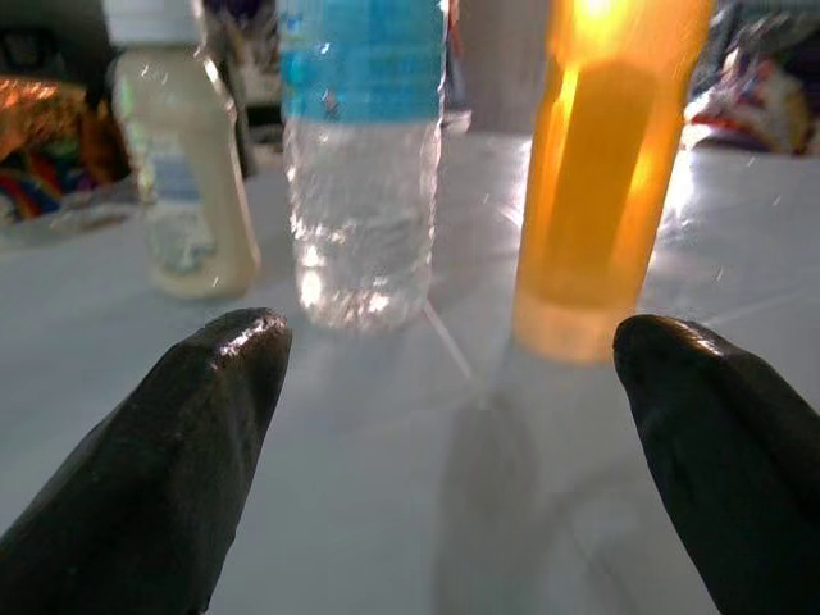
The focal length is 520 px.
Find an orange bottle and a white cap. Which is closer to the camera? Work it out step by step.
Orange bottle: at (622, 57), depth ≈ 17.7 cm
White cap: at (158, 22), depth ≈ 21.7 cm
Compare the depths: 17.7 < 21.7
Closer: orange bottle
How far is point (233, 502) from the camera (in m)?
0.074
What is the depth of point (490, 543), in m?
0.143
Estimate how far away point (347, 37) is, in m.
0.185
